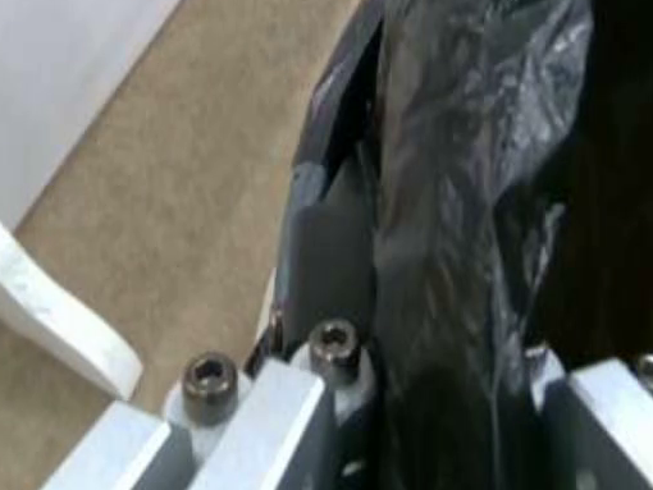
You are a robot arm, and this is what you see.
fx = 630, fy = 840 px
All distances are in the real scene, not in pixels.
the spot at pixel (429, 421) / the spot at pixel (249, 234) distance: 47 centimetres
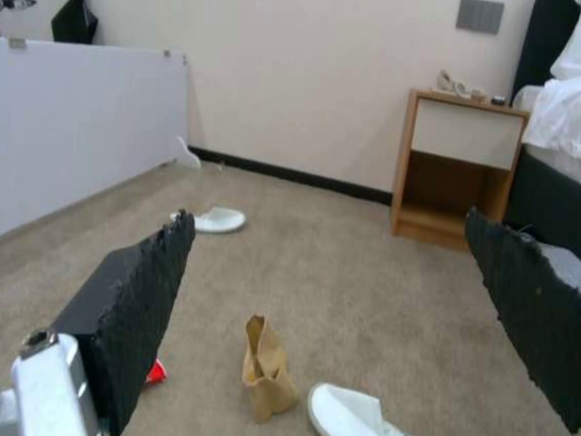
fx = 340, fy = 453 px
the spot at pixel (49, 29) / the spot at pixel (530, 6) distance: 242 centimetres
